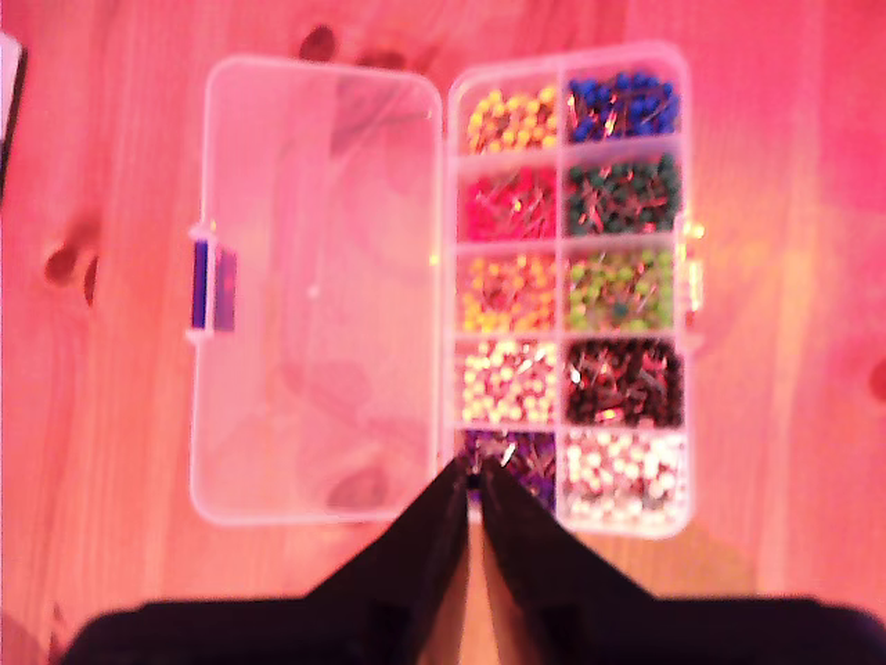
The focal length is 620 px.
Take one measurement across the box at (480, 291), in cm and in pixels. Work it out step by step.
True span ~ 12.9 cm
Opposite edges: (194, 294), (684, 289)
Span in the image = sqrt((684 - 194)**2 + (294 - 289)**2) = 490 px
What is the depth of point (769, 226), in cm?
16.8
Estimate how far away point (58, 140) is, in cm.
24.5
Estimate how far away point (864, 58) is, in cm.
16.4
